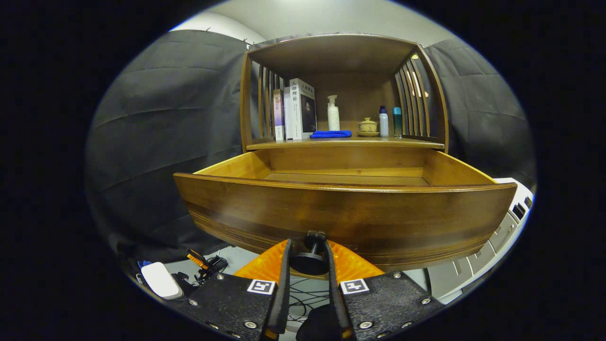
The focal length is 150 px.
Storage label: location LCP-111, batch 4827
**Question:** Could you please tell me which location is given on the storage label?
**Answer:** LCP-111

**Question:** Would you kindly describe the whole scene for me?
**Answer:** A gripper with orange and black fingers is at the front of a wooden cabinet whose drawer is pulled open. On the shelf above are books, a few bottles, a small lidded pot and a flat blue item. Dark fabric hangs on both sides, and some white equipment can be seen near the lower edges.

**Question:** Straight-line distance, the white pump bottle at 334,114 to the small lidded cup at 368,127?
**Answer:** 14.2 cm

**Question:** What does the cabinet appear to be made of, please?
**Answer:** Wood

**Question:** Distance of the white pump bottle at 334,114 from the lens?
**Answer:** 54.5 cm

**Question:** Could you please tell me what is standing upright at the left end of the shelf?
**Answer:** A few books

**Question:** how far is it the wooden drawer at 345,213 to the point at 330,134
**Answer:** 44.7 cm

